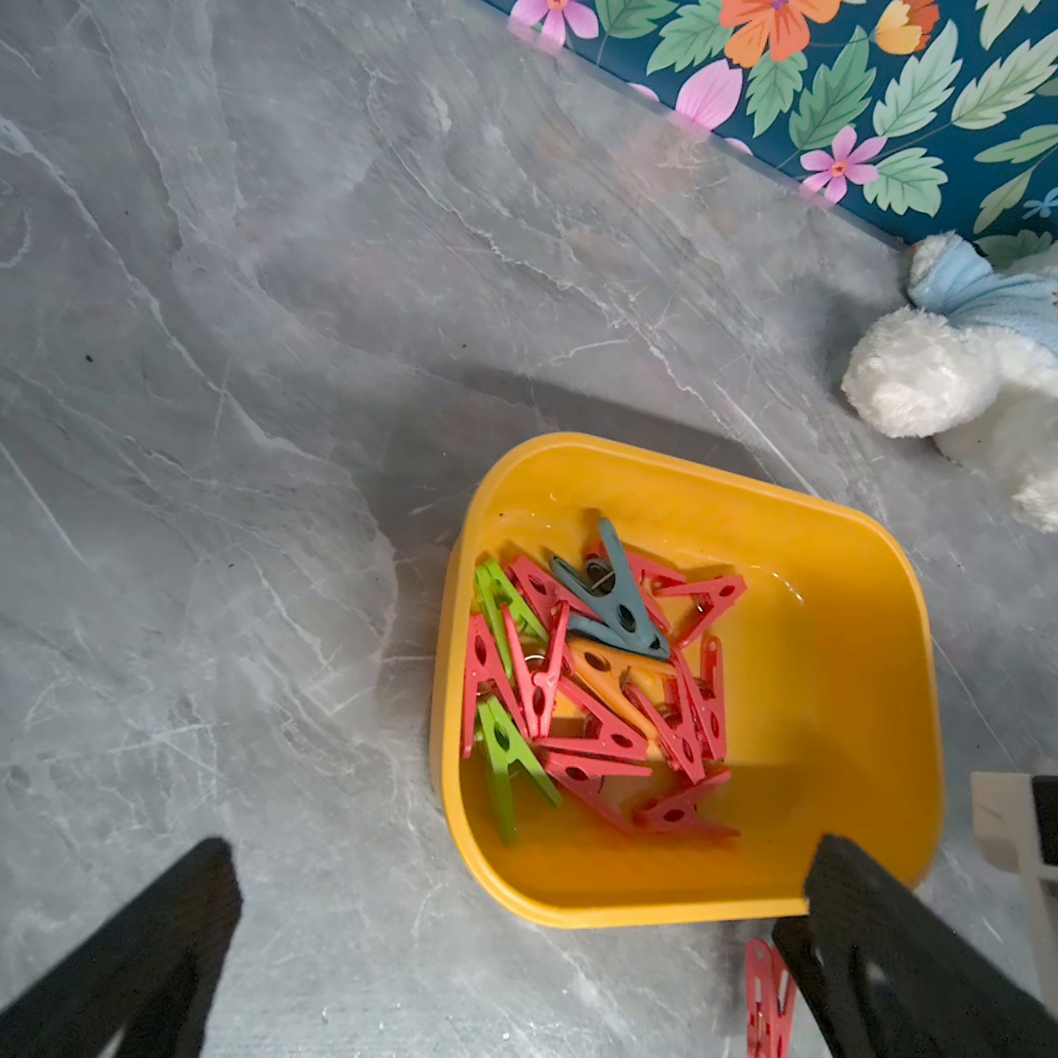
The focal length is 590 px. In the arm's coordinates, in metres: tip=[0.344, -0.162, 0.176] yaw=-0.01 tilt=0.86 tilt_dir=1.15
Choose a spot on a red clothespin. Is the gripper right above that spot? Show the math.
Red clothespin: pixel (767, 998)
Going straight down, the gripper lands at: (363, 784)
Error right in the picture ≈ 0.187 m
Error up in the picture ≈ -0.091 m
Picture right, in the arm's axes = (cos(yaw), sin(yaw)) = (cos(-0.01), sin(-0.01)) = (1.000, -0.010)
Picture up, in the arm's axes = (-sin(yaw), cos(yaw)) = (0.010, 1.000)
Move = error right × picture right + error up × picture up = 0.187 × (1.000, -0.010) + (-0.091) × (0.010, 1.000) = (0.186, -0.093) m
Target = tip + move = (0.344, -0.162) + (0.186, -0.093) = (0.530, -0.255) m
Distance to move = √(0.186² + (-0.093)²) = 0.208 m
Lined up (within 0.02 m)? 0.208 ≥ 0.02, so no
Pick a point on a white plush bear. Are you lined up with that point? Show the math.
White plush bear: pixel (1027, 385)
Going straight down, the gripper lands at: (363, 784)
Error right in the picture ≈ 0.386 m
Error up in the picture ≈ 0.217 m
Picture right, in the arm's axes = (cos(yaw), sin(yaw)) = (cos(-0.01), sin(-0.01)) = (1.000, -0.010)
Picture up, in the arm's axes = (-sin(yaw), cos(yaw)) = (0.010, 1.000)
Move = error right × picture right + error up × picture up = 0.386 × (1.000, -0.010) + 0.217 × (0.010, 1.000) = (0.388, 0.213) m
Target = tip + move = (0.344, -0.162) + (0.388, 0.213) = (0.732, 0.051) m
Distance to move = √(0.388² + 0.213²) = 0.443 m
Lined up (within 0.02 m)? 0.443 ≥ 0.02, so no
